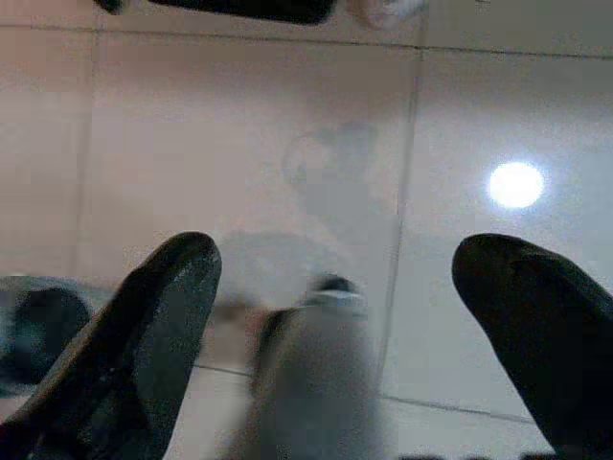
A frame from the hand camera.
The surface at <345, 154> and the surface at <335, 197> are 7.2 centimeters apart.
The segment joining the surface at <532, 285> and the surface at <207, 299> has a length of 7.3 centimeters.
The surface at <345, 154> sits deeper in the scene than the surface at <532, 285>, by 55.9 centimeters.
